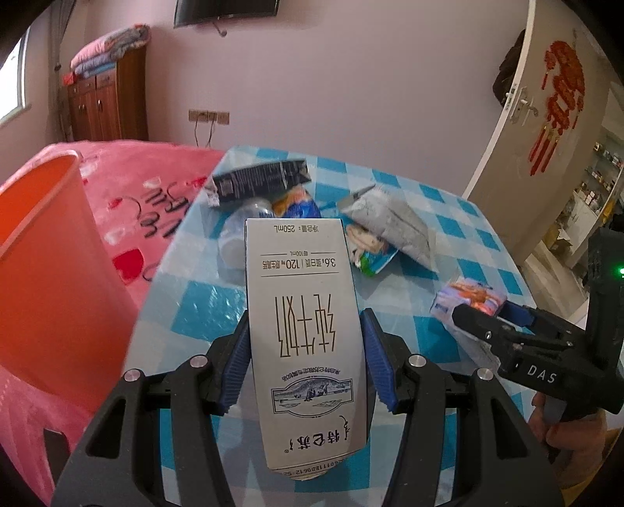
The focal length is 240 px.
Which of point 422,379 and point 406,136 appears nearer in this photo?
point 422,379

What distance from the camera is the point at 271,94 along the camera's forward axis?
118.4 cm

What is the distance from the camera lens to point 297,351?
0.101m

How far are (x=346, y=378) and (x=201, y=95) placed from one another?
5.734 feet

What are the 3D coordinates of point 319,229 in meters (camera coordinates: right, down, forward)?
(0.006, -0.014, 0.127)

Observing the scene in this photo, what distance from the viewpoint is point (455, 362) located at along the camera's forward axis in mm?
195

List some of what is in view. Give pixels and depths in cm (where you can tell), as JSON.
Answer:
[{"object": "orange bin", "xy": [51, 281]}, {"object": "pink bed", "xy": [155, 183], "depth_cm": 47.2}, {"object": "milk carton", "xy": [308, 331], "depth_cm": 10.5}, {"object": "counter", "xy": [449, 218], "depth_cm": 39.5}]

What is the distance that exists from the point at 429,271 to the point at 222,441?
0.286 metres

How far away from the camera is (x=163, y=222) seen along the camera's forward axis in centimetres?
40.2

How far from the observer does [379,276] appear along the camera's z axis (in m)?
0.255

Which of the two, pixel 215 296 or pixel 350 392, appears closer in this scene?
pixel 350 392

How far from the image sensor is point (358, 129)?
1.253m

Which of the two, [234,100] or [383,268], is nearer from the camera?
[383,268]

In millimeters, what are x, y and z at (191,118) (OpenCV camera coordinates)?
(-832, -971, 1352)

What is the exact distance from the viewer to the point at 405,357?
0.259ft

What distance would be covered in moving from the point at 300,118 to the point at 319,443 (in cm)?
149.6

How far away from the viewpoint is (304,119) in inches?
50.18

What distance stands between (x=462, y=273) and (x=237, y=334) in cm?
31.8
